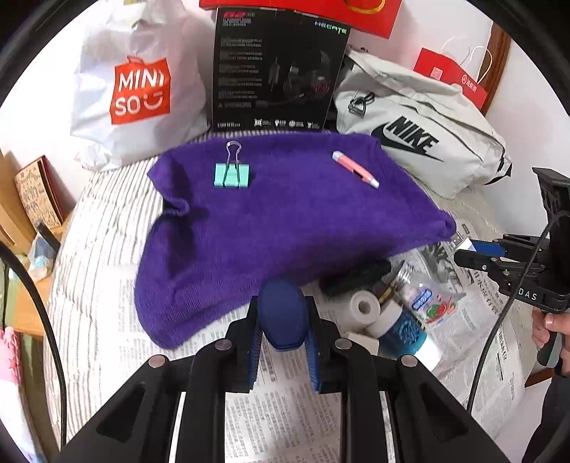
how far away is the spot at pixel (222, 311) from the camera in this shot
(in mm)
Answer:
171
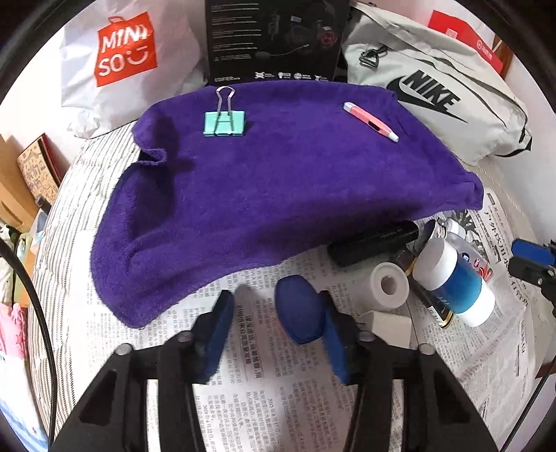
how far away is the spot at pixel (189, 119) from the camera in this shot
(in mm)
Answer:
204
